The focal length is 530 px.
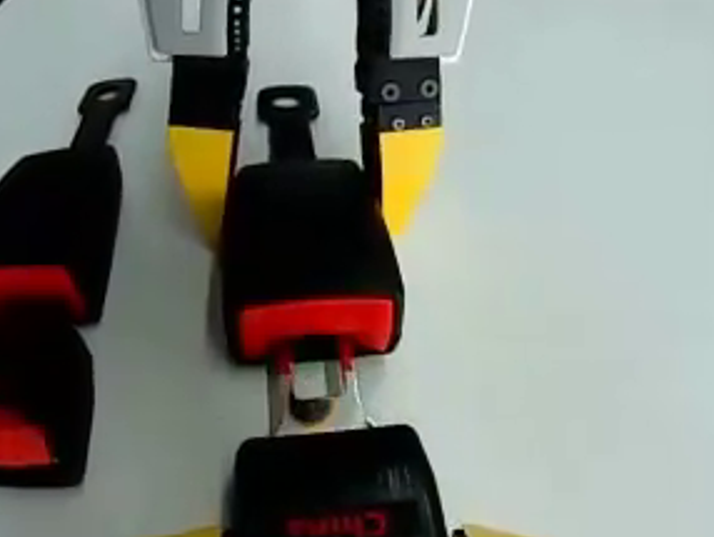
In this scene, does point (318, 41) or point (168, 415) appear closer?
point (168, 415)

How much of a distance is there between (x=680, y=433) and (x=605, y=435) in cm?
3.4

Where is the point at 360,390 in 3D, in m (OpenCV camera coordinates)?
(0.001, 0.037, 0.156)

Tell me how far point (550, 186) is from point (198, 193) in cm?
15.5

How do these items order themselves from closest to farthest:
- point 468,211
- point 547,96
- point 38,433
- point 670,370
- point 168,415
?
1. point 38,433
2. point 168,415
3. point 670,370
4. point 468,211
5. point 547,96

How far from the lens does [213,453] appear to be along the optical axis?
138 millimetres

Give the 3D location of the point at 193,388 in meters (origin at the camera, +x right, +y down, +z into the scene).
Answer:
(-0.049, 0.036, 0.150)

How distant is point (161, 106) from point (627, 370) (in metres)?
0.241

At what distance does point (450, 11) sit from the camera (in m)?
0.154

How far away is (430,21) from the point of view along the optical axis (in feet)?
0.511

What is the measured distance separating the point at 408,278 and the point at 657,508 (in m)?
0.117

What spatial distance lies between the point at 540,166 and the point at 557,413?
12.9 cm

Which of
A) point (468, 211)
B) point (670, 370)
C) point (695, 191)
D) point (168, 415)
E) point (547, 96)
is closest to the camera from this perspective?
point (168, 415)

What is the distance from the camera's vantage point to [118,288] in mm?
171

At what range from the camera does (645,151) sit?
0.873ft

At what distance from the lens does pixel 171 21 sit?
0.447 feet

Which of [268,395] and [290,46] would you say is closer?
[268,395]

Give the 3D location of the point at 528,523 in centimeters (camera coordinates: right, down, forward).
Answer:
(5.0, 7.1, 13.2)

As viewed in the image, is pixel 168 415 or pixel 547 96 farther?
pixel 547 96

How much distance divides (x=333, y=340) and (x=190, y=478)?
2.22 inches

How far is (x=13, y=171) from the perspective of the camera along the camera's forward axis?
0.168 m

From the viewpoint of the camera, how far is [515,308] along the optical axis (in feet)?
0.599

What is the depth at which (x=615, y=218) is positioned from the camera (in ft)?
0.731
